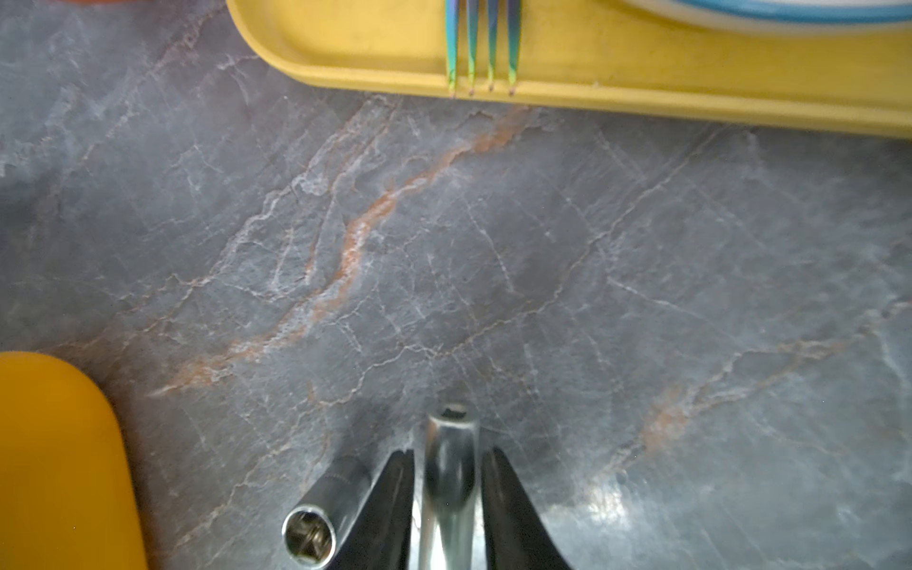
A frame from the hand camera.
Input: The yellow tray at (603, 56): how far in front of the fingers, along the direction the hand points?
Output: 5.0 centimetres along the approach axis.
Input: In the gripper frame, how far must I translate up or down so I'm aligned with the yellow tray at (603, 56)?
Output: Move the gripper 10.2 centimetres up.
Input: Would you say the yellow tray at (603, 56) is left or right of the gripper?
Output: Right!
